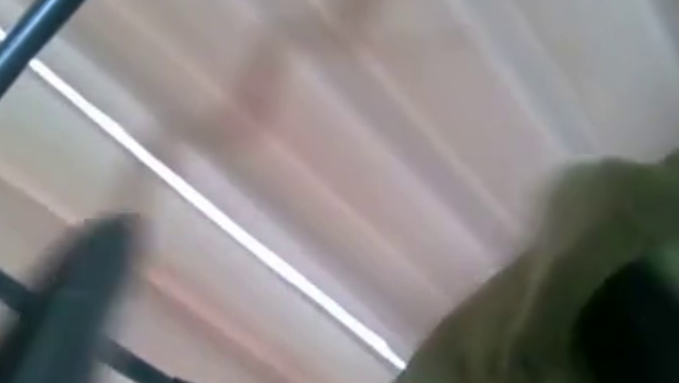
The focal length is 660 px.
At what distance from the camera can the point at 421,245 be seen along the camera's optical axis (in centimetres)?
94.4

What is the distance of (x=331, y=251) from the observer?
0.879 meters

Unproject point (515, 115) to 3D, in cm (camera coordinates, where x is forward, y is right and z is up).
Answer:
(93.8, 23.7, 10.2)

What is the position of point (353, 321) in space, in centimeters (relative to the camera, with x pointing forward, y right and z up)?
(93.0, 1.6, -18.7)

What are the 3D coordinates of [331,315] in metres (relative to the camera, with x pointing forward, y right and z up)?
(0.911, -0.015, -0.175)

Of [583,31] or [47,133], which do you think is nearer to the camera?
[47,133]

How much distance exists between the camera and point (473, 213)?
965mm

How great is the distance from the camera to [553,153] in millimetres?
990

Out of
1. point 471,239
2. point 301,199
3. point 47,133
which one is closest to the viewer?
point 47,133

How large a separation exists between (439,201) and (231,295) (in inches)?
12.37

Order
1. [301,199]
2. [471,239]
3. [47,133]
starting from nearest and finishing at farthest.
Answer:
[47,133], [301,199], [471,239]

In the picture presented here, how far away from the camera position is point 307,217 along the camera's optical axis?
846 mm

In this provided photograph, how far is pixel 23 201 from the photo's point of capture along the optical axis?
681mm

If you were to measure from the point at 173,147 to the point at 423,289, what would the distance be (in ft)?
1.461

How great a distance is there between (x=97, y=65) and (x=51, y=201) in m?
0.156

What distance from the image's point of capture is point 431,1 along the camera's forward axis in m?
0.826

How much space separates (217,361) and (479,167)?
453 millimetres

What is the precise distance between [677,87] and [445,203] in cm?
43.2

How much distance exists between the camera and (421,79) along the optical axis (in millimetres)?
855

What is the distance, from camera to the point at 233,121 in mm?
763

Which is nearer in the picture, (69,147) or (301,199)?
(69,147)

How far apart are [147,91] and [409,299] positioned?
49.1 centimetres

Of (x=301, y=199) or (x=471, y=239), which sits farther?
(x=471, y=239)
